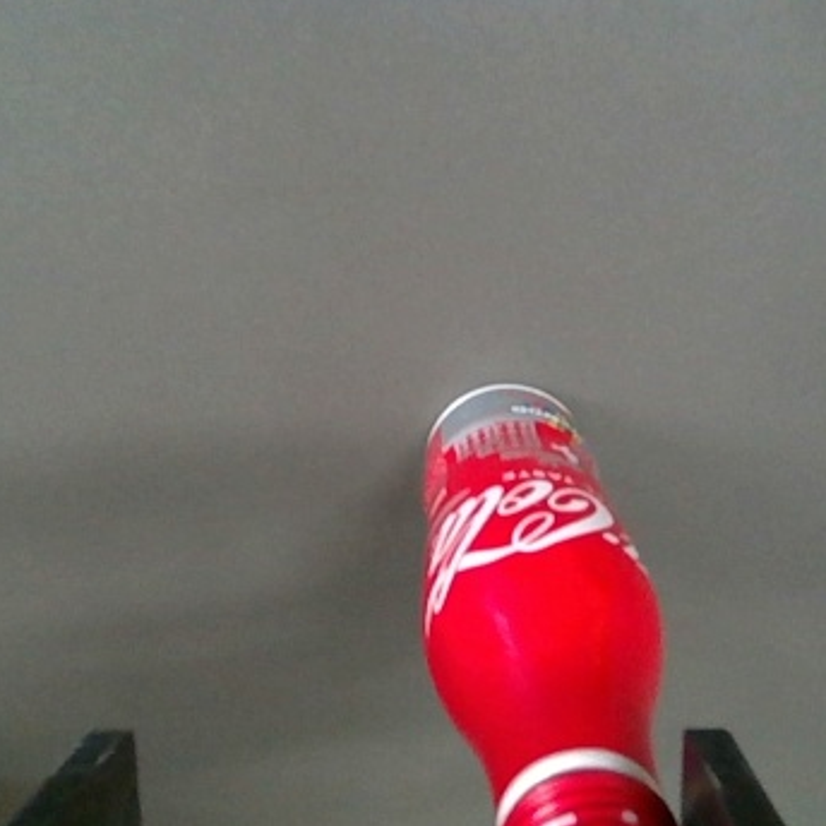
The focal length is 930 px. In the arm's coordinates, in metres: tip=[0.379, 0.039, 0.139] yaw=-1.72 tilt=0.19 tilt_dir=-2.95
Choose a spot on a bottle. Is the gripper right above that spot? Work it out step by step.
Bottle: at (546, 654)
Going straight down, the gripper lands at: (398, 452)
Offset right in the picture ≈ 0.025 m
Offset up in the picture ≈ 0.013 m (as if seen from straight overhead; perspective puts the point's pixel below the landing spot)
Picture right, in the arm's axes = (cos(yaw), sin(yaw)) = (cos(-1.72), sin(-1.72)) = (-0.149, -0.989)
Picture up, in the arm's axes = (-sin(yaw), cos(yaw)) = (0.989, -0.149)
Move = offset right × picture right + offset up × picture up = 0.025 × (-0.149, -0.989) + 0.013 × (0.989, -0.149) = (0.009, -0.027) m
Goal = tip + move = (0.379, 0.039) + (0.009, -0.027) = (0.388, 0.012) m
Distance to move = √(0.009² + (-0.027)²) = 0.028 m
Lined up (within 0.02 m)? 0.028 ≥ 0.02, so no
